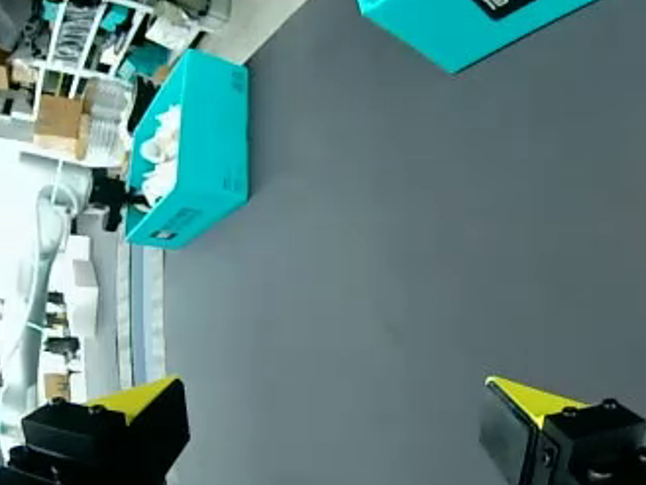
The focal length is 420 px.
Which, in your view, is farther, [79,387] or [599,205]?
[79,387]

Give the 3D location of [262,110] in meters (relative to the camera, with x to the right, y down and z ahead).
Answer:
(-0.112, -0.240, 0.722)

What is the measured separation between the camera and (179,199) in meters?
0.683

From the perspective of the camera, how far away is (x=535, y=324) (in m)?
0.319

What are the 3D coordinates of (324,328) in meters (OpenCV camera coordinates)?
(0.002, 0.113, 0.530)

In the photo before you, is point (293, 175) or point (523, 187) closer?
point (523, 187)

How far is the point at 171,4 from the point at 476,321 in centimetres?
348.9

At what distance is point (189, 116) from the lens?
26.52 inches

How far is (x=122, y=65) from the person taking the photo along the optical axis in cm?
351.6

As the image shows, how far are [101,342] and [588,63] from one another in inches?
84.80

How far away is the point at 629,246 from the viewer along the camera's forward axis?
26.0 centimetres

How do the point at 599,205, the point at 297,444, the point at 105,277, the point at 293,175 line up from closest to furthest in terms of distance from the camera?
the point at 599,205, the point at 297,444, the point at 293,175, the point at 105,277

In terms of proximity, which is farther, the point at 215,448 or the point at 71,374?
the point at 71,374

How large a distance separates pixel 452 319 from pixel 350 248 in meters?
0.167

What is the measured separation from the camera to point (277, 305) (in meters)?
0.617

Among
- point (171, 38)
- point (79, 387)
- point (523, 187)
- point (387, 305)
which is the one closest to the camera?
point (523, 187)

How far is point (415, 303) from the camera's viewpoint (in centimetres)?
42.3

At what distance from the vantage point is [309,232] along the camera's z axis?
1.890ft

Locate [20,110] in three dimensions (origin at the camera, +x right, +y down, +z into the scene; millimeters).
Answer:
(-3743, -1589, 3891)

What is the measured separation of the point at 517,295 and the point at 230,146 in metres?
0.558

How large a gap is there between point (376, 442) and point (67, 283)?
225.1 centimetres

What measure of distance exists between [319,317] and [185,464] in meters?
0.663

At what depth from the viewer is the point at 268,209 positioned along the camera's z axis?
66.4cm
